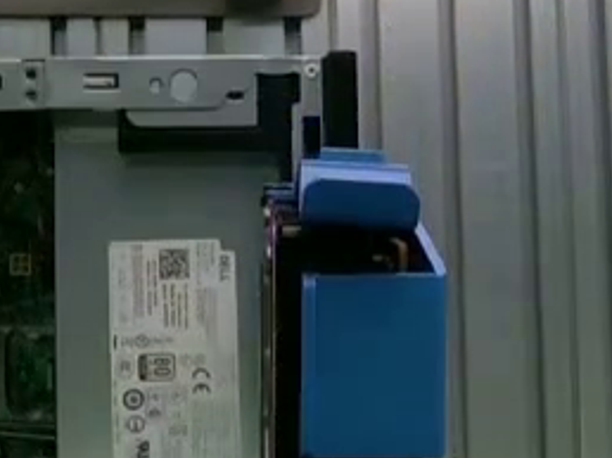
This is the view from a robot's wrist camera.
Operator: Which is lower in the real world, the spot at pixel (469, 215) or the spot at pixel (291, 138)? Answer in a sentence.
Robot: It's the spot at pixel (469, 215).
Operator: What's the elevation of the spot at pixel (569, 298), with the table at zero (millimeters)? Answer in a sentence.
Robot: Its height is 0 millimeters.
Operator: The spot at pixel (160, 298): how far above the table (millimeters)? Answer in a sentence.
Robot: It's 157 millimeters up.
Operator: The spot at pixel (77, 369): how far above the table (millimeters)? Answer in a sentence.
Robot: Its height is 157 millimeters.
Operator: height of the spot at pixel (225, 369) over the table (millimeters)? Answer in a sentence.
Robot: It's 157 millimeters up.
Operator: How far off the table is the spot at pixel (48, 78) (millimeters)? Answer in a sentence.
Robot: Its height is 172 millimeters.
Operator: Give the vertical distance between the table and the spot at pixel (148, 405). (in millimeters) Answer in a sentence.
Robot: Its height is 157 millimeters.
